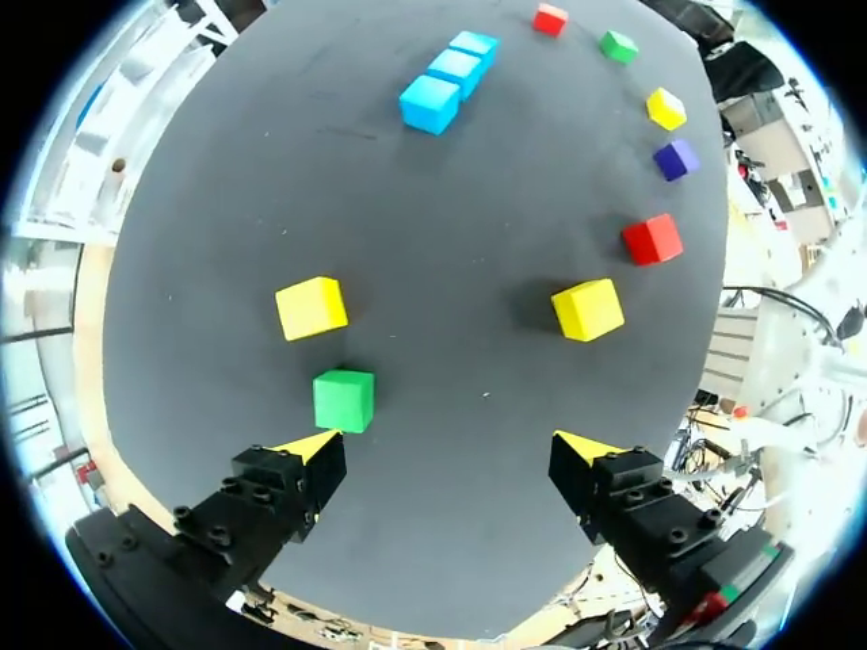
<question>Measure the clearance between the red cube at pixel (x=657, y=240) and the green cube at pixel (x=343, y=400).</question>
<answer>about 201 millimeters</answer>
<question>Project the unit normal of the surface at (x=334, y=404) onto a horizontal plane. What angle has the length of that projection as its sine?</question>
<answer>about 2 degrees</answer>
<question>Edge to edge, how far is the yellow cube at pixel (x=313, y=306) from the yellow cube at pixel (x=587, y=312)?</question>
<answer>about 126 millimeters</answer>
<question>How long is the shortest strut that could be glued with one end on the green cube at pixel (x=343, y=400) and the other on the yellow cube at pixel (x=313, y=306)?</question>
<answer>about 23 millimeters</answer>
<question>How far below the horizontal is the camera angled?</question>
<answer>about 88 degrees</answer>
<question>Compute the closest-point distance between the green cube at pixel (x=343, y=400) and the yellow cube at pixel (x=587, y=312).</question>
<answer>about 120 millimeters</answer>
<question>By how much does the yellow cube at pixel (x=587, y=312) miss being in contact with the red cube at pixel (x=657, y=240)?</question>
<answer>about 47 millimeters</answer>
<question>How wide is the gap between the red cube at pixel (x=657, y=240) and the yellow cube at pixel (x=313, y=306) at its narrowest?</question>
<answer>about 200 millimeters</answer>
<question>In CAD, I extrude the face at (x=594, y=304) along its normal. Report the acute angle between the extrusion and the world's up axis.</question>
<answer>about 2 degrees</answer>
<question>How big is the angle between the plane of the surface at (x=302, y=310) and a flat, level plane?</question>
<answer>about 1 degree</answer>
